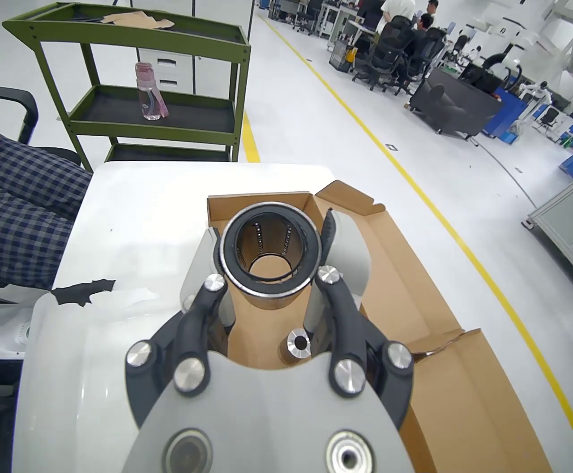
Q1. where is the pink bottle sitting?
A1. it's on the middle shelf of the green cart.

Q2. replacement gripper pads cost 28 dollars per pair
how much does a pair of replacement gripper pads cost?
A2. a pair costs 28 dollars.

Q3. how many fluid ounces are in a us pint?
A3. 16 fluid ounces

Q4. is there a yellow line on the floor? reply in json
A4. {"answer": "yes"}

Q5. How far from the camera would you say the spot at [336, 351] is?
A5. 64 mm

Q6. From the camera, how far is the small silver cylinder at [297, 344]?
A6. 284 mm

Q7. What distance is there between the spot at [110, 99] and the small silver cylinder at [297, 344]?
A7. 1243 mm

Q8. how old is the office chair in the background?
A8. can't tell from the photo

